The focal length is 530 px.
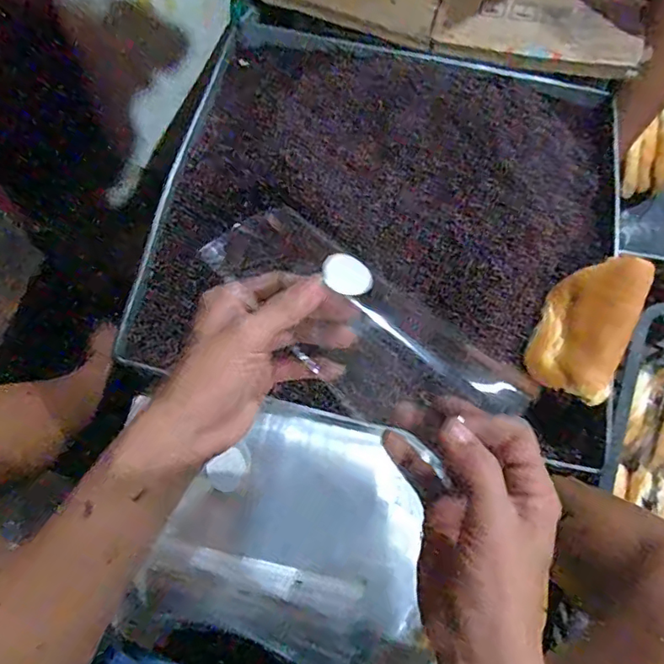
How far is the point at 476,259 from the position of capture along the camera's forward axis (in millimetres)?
548

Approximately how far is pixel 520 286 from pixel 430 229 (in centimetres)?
10.7

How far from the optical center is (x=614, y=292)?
51.2 cm

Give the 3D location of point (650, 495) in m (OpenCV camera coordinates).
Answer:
(0.394, 0.204, 0.689)

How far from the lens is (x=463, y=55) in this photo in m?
0.646

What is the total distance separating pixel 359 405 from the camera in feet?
1.133

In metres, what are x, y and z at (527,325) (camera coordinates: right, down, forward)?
(0.194, -0.007, 0.542)

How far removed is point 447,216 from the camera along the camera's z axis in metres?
0.557

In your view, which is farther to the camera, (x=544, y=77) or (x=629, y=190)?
(x=629, y=190)

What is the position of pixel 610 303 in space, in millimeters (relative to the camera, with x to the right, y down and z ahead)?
(258, -27, 512)

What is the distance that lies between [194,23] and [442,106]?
32.0 centimetres

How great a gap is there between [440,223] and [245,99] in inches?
10.37

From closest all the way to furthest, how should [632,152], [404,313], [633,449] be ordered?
[404,313], [633,449], [632,152]

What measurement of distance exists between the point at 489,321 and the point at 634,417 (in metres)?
0.319

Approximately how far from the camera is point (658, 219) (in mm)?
1031

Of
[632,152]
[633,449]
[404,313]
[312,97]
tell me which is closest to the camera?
[404,313]

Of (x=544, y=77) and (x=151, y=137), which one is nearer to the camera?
(x=544, y=77)

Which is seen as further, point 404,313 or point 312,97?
point 312,97

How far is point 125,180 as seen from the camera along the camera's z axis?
29.42 inches

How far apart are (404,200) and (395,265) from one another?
0.076 m

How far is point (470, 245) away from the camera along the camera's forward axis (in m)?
0.549

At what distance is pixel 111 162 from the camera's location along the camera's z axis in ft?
2.334

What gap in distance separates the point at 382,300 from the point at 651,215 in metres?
0.768
